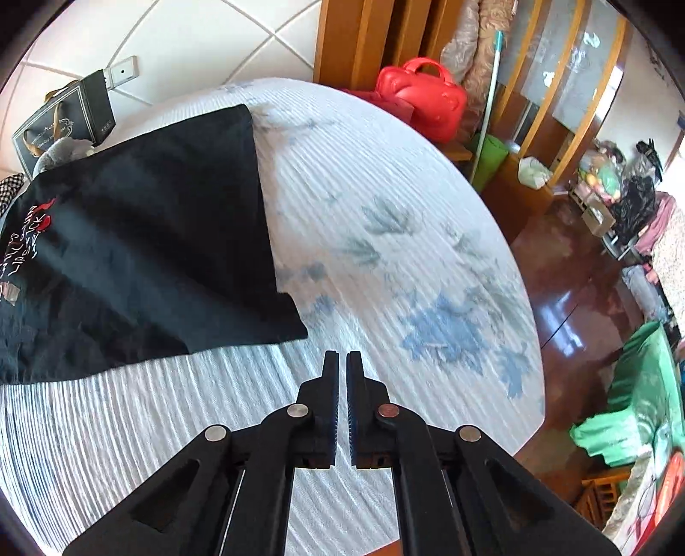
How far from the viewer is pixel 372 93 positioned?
0.62 m

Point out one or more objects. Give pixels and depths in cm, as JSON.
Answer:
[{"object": "red bag", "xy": [422, 100], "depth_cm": 60.0}, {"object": "T-shirt", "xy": [141, 256], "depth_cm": 16.9}]

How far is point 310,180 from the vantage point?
25.9cm

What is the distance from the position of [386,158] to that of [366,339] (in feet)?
0.80

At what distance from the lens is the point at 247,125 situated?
31.2 cm

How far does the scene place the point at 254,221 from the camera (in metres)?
0.22

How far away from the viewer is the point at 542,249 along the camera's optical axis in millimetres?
1519

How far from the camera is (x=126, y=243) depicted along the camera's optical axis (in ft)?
0.56

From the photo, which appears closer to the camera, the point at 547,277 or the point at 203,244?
the point at 203,244

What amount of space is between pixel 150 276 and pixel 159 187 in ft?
0.42

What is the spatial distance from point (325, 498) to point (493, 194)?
1351 mm

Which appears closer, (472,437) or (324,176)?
(472,437)

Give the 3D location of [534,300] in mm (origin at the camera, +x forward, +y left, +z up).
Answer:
(1252, -1145, -60)

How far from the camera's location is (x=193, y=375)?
147 millimetres

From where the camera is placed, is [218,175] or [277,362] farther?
[218,175]

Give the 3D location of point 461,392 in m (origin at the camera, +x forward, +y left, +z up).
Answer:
(0.161, -0.085, -0.072)

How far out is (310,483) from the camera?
0.402 feet

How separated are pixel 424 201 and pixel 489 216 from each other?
8.6cm
